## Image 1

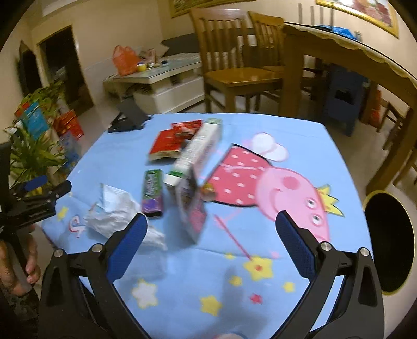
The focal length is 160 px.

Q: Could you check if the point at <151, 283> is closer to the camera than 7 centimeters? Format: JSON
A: {"answer": false}
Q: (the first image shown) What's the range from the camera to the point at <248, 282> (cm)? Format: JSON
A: {"answer_cm": 13.5}
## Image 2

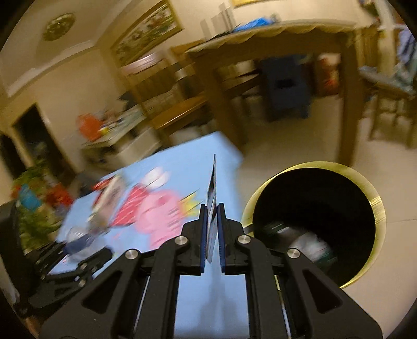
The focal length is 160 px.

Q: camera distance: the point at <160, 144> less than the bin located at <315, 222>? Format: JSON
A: {"answer": false}
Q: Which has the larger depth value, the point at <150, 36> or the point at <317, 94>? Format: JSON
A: {"answer": "point at <150, 36>"}
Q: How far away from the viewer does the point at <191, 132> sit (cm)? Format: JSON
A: {"answer_cm": 174.1}
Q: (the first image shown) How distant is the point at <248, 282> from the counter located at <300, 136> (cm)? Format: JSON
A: {"answer_cm": 30.2}
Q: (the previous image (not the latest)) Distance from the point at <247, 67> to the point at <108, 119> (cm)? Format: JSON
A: {"answer_cm": 174.8}
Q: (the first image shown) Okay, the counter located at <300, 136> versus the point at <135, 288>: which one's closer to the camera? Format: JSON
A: {"answer": "point at <135, 288>"}
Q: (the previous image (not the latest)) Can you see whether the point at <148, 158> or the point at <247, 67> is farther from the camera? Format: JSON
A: {"answer": "point at <247, 67>"}
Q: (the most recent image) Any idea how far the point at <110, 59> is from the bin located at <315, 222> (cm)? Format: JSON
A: {"answer_cm": 434.6}
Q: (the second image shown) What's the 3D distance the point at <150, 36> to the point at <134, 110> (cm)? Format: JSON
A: {"answer_cm": 141.6}
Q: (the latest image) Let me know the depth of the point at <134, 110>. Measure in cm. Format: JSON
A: {"answer_cm": 233.9}
